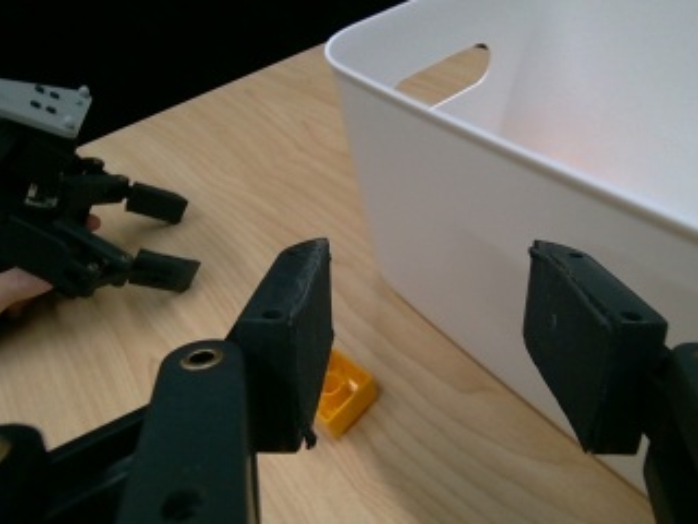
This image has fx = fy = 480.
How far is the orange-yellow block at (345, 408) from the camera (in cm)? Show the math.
Actual size ≈ 3.7 cm
Endpoints: (338, 438), (356, 363)
Size in pixels = sqrt((356 - 338)^2 + (438 - 363)^2) = 77 px
Depth = focal length * actual size / size in pixels = 480 * 3.7 / 77 = 23.1 cm
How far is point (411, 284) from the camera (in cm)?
26.3
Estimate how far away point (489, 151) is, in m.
0.145
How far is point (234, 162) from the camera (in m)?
0.432
